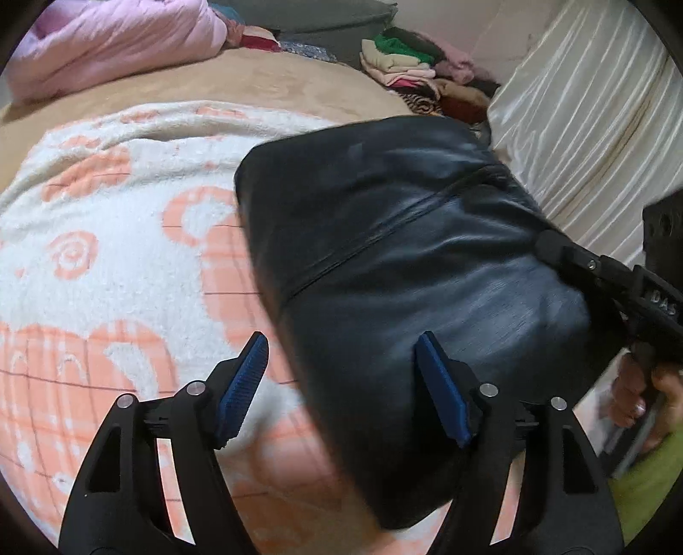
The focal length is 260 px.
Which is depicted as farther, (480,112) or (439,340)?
(480,112)

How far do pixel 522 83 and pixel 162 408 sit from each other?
7.137ft

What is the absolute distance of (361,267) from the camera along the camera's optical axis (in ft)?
0.449

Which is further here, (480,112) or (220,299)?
(480,112)

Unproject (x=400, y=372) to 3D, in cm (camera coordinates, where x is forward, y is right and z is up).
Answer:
(11.3, 2.7, -4.6)

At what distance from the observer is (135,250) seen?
188 millimetres

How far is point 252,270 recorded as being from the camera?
0.764 ft

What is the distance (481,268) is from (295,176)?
0.131 metres

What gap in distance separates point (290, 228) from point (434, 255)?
0.287 feet

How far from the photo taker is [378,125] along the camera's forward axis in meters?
0.168

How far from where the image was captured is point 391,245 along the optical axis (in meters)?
0.137

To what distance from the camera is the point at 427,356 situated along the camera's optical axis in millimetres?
101

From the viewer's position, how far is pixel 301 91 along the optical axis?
0.631 metres

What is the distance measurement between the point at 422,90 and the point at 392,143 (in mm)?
1547

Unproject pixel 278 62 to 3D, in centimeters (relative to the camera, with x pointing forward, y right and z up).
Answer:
(85.2, -27.8, 92.1)

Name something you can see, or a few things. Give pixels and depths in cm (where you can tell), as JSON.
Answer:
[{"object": "pale curtain", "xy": [588, 127]}, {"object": "cream blanket", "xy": [106, 265]}, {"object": "black leather garment", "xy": [406, 273], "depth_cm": 13.1}, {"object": "pink puffy jacket", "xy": [115, 38]}]

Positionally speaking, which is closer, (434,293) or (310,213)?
(434,293)

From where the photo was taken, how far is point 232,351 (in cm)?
18.2
